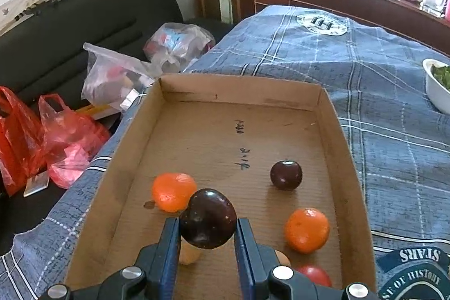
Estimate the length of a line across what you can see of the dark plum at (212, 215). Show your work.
True size ≈ 2.8 cm
Edges: (194, 246), (224, 195)
Apparent size = √((224 - 194)² + (246 - 195)²) = 59 px
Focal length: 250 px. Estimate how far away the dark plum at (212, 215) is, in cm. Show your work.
Distance from the camera = focal length · true size / apparent size = 250 · 2.8 / 59 = 11.9 cm
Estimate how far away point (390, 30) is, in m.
0.596
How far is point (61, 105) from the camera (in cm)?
64.9
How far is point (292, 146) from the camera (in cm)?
25.5
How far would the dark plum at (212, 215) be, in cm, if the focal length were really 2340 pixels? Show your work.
Distance from the camera = focal length · true size / apparent size = 2340 · 2.8 / 59 = 111.1 cm
